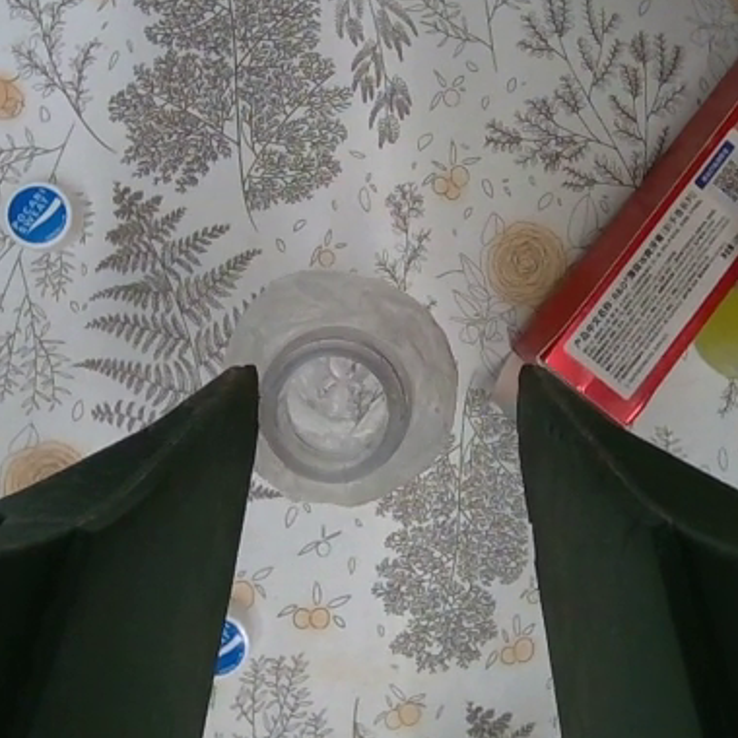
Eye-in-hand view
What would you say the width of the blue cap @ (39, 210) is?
1.1 in

